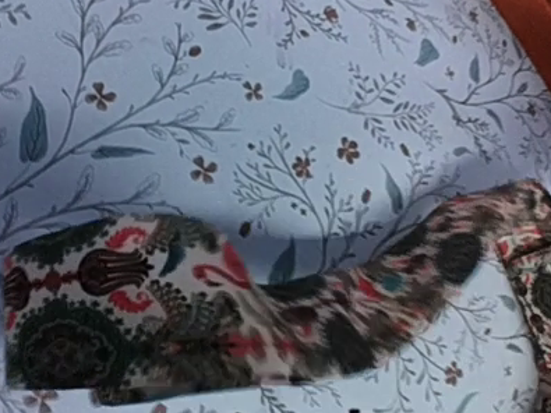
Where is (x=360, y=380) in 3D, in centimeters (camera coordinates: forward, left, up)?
(26.0, -4.8, -10.1)

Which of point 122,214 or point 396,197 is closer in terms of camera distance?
point 122,214

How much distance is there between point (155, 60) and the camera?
9.01 inches

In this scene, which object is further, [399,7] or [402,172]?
[399,7]

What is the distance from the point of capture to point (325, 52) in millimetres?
285

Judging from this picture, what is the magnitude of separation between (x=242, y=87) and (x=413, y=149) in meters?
0.128

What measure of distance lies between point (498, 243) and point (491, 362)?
0.297 ft

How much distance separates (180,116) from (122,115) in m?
0.030

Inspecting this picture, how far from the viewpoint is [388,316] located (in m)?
0.198

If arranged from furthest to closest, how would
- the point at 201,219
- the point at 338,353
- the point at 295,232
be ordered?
the point at 295,232, the point at 201,219, the point at 338,353

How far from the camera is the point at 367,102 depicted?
0.295 m

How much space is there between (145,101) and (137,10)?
0.052 m

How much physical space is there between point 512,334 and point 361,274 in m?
0.201

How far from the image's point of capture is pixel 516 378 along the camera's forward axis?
1.092ft

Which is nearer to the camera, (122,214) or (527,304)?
(122,214)

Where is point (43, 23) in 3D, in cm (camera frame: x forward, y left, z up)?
(20.2, 11.4, 8.8)

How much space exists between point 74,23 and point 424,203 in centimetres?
23.9

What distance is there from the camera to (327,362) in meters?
0.158

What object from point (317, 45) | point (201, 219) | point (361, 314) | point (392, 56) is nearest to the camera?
point (361, 314)

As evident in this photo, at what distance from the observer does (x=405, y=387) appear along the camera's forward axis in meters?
0.275

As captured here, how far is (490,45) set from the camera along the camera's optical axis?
15.18 inches

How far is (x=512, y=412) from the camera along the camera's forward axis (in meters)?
0.325

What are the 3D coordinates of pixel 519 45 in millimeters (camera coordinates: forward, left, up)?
(418, -246, 162)
